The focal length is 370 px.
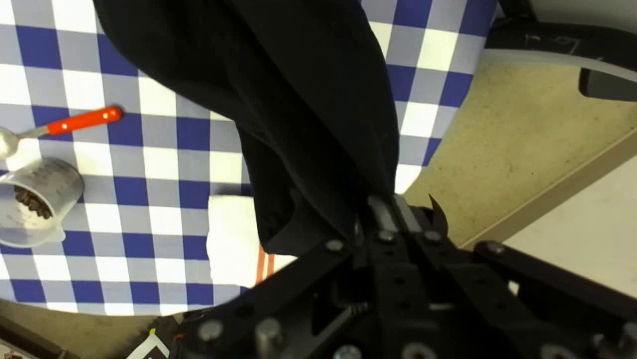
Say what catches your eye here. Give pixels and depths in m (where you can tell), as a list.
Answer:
- red-handled spoon (74, 123): 0.424 m
- checked tabletop (149, 250): 0.513 m
- red-striped white towel (232, 239): 0.484 m
- clear cup (59, 184)
- black cloth (308, 110)

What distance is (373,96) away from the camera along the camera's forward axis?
213 mm

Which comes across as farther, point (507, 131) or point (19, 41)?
point (507, 131)

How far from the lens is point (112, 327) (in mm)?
1407

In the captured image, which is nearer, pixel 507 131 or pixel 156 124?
pixel 156 124

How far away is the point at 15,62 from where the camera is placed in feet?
1.302

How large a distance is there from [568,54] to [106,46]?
0.541 m

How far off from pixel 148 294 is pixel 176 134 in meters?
0.258

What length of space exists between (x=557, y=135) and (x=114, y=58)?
1.504m

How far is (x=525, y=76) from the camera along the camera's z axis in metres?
1.275

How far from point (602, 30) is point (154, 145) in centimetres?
53.6

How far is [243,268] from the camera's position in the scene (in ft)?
1.637

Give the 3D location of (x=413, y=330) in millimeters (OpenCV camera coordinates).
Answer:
(20, 32, 78)

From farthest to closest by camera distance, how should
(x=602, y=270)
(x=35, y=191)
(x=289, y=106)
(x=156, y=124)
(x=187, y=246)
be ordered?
(x=602, y=270)
(x=187, y=246)
(x=156, y=124)
(x=35, y=191)
(x=289, y=106)

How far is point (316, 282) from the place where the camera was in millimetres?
104

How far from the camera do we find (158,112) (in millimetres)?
434

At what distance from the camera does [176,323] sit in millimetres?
1403

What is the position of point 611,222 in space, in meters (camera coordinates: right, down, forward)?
(0.990, 0.145, 1.236)
